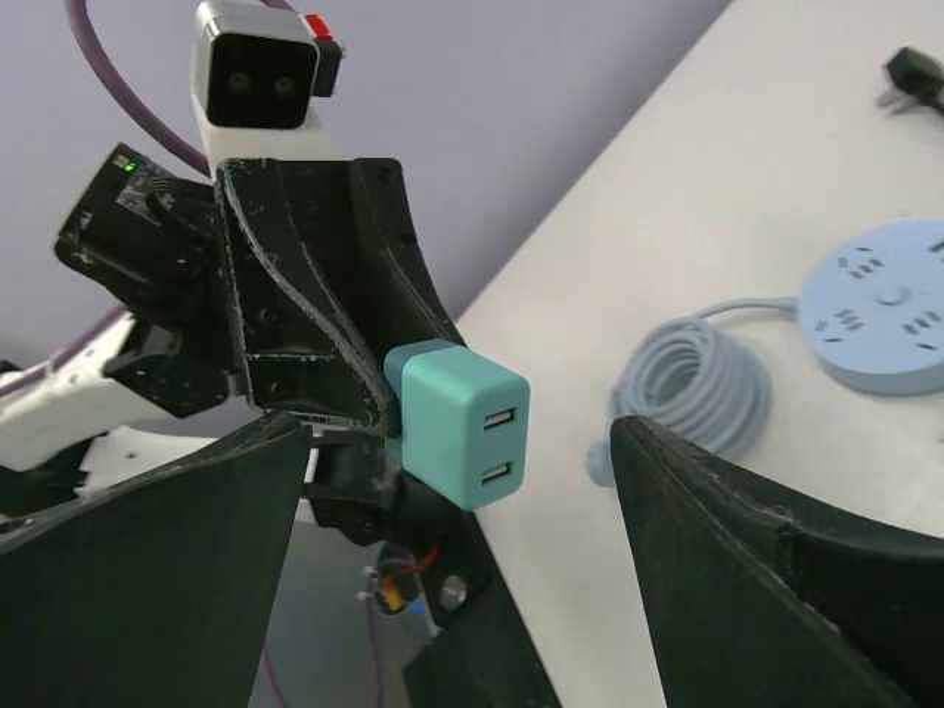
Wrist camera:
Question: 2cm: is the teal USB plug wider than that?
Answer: Yes.

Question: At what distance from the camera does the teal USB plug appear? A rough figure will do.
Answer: 16cm or so.

